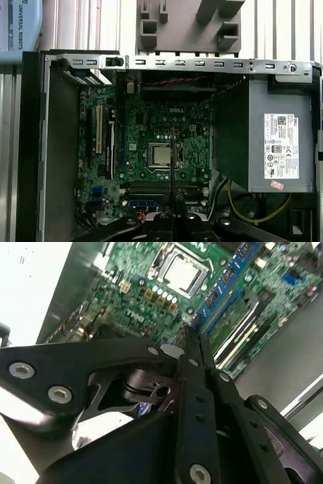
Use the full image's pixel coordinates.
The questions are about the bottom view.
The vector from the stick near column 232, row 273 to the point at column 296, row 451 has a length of 4.3 in.
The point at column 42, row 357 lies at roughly 3.3 in from the camera.
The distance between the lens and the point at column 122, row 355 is 4.1 in.
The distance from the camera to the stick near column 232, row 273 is 6.5 in.
